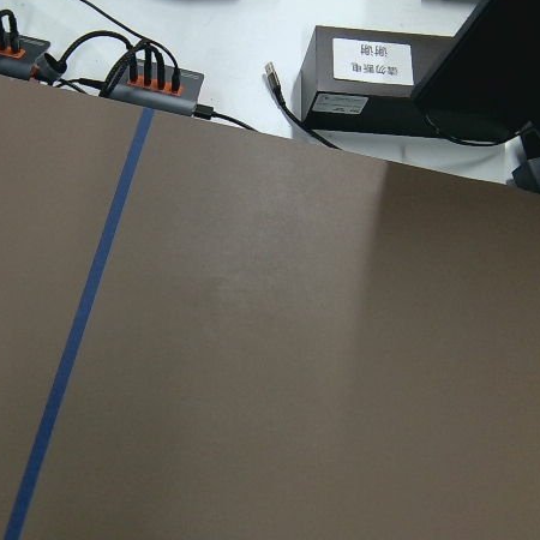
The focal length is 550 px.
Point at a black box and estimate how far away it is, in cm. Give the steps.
Pixel: (381, 78)
Edges: (369, 132), (378, 32)
Size in the image = sqrt((378 - 369)^2 + (132 - 32)^2) = 100 px
Physical size ≈ 10.1 cm
Depth = focal length * physical size / size in the image = 550 * 10.1 / 100 = 55.5 cm
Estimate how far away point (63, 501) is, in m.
0.379
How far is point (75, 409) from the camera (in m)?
0.399
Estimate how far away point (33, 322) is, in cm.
41.8
